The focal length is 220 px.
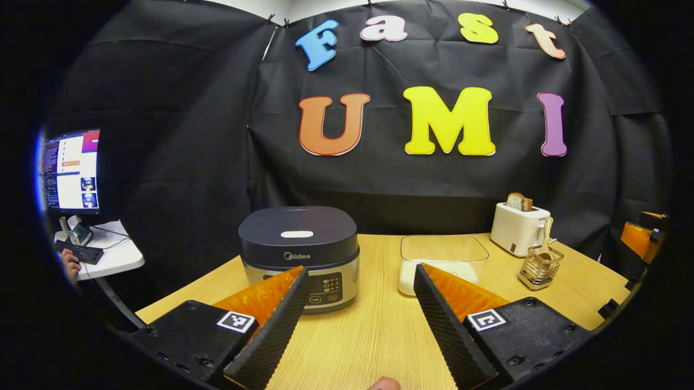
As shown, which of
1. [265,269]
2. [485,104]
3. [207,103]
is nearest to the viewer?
[265,269]

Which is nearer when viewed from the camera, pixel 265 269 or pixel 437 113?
pixel 265 269

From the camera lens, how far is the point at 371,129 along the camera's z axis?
748mm

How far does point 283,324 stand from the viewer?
8.6 centimetres

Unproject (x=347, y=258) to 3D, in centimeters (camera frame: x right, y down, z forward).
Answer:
(0.0, 11.1, 31.0)

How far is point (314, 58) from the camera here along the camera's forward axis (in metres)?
0.790

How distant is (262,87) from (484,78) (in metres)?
0.995

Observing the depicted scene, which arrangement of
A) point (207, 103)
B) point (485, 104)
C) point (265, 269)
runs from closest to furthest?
point (265, 269), point (485, 104), point (207, 103)

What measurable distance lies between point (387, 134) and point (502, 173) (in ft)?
1.487

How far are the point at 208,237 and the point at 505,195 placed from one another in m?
1.212

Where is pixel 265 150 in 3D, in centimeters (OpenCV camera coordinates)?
(-36.5, -21.9, 86.6)

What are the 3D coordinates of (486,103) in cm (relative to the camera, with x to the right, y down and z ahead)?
(48.9, -36.3, 55.8)

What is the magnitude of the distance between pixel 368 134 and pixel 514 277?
71.3 centimetres

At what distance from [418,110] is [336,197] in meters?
0.482

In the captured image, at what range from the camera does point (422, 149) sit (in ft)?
2.255

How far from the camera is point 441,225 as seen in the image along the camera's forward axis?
0.725 metres

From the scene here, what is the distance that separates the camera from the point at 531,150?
516 millimetres

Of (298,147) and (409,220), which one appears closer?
(409,220)

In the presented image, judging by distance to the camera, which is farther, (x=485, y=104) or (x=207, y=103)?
(x=207, y=103)

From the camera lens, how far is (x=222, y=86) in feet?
2.425

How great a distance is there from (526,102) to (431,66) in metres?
0.406

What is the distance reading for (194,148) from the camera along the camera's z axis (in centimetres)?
71.3

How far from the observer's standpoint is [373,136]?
748 millimetres
